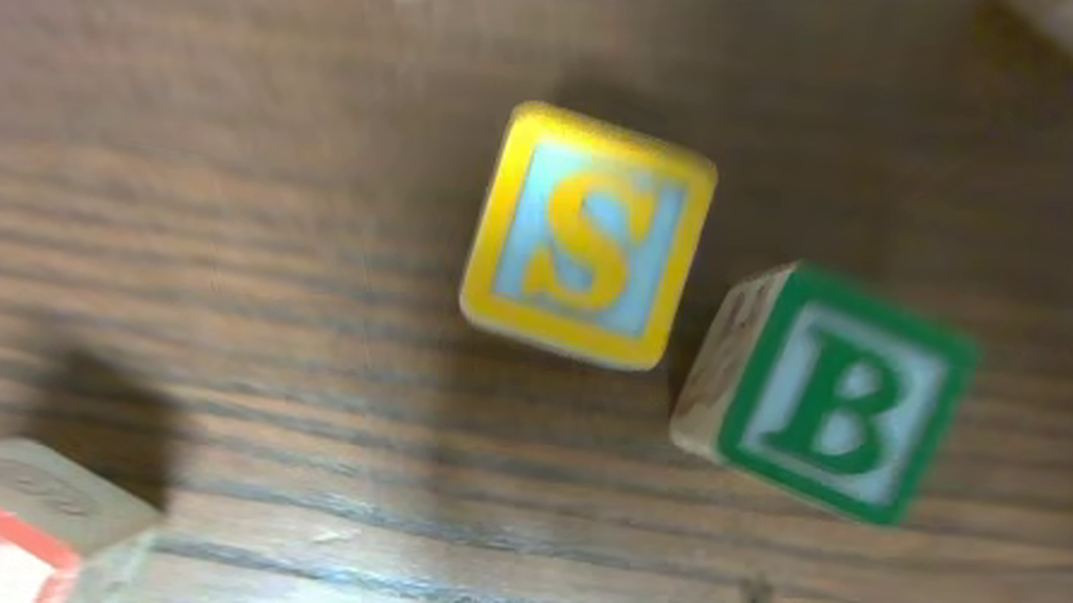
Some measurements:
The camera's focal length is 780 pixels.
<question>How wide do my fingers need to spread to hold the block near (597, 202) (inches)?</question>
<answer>1.2 inches</answer>
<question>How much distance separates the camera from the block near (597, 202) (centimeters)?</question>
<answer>11.0 centimeters</answer>
